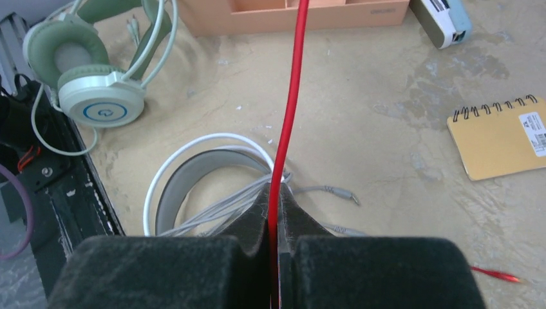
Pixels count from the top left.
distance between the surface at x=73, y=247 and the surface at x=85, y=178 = 4 in
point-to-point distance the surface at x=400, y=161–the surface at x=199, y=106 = 11 in
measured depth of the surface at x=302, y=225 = 3 in
